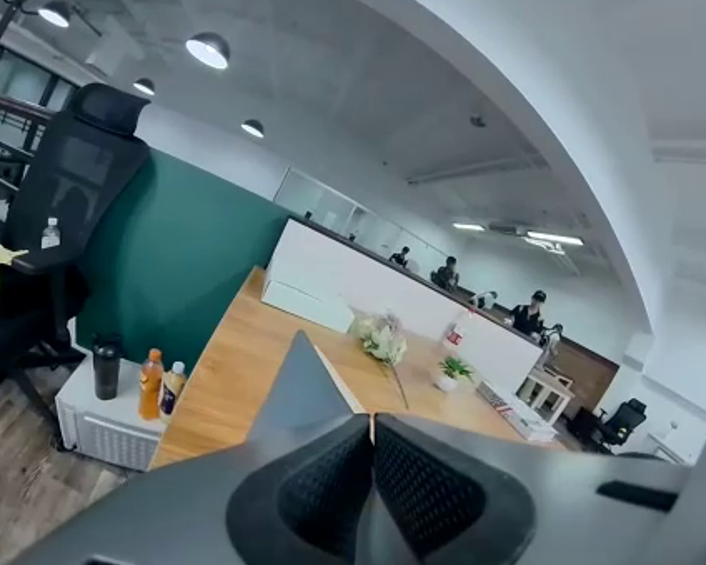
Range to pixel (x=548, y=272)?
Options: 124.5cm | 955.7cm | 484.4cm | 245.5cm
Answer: 484.4cm
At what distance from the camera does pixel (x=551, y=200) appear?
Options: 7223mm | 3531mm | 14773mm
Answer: 3531mm
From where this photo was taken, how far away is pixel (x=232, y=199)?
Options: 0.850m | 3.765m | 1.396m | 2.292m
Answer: 0.850m
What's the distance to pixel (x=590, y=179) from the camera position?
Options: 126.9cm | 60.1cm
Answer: 126.9cm
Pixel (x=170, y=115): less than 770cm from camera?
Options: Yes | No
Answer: Yes
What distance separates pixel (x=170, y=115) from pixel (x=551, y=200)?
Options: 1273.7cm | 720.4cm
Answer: 720.4cm
